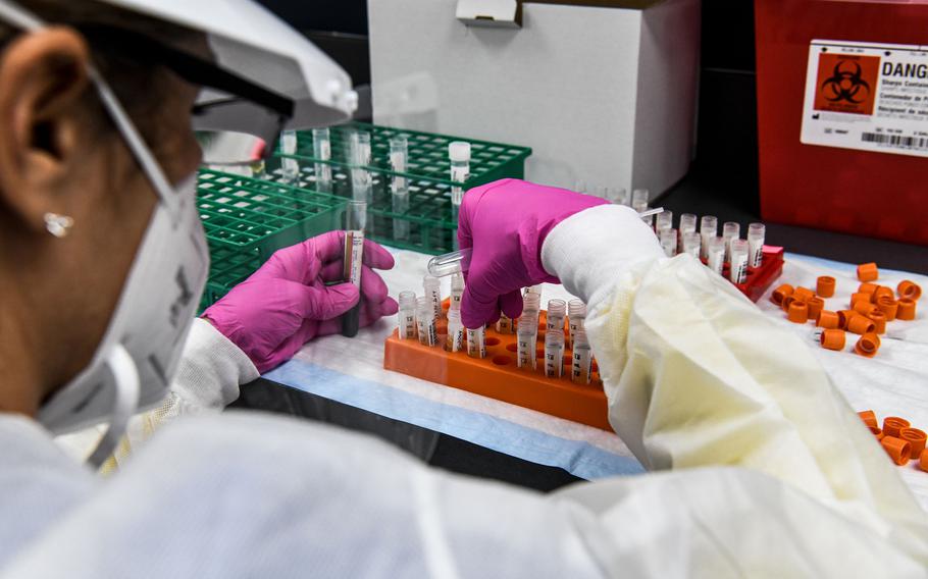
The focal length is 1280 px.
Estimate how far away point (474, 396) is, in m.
0.890
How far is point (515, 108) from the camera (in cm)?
115.4
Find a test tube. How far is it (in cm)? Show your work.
Position in the image: (354, 260)
Edge pixels: (350, 336), (356, 201)
Size in pixels = sqrt((356 - 350)**2 + (336 - 201)**2) = 135 px
True size ~ 9.7 cm
Depth = focal length * true size / size in pixels = 1280 * 9.7 / 135 = 92.0 cm
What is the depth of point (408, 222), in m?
1.044
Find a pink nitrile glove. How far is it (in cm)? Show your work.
Position in the image: (301, 299)
Edge pixels: (219, 331), (393, 260)
Size in pixels = sqrt((393 - 219)**2 + (331 - 260)**2) = 188 px
True size ~ 13.3 cm
Depth = focal length * true size / size in pixels = 1280 * 13.3 / 188 = 90.6 cm
